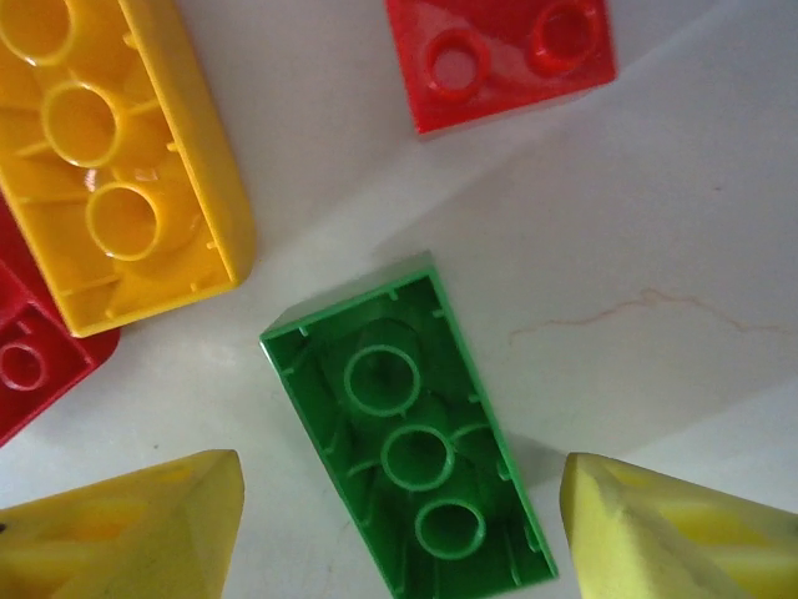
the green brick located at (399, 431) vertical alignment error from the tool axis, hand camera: up: 0.012 m
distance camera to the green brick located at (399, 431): 0.087 m
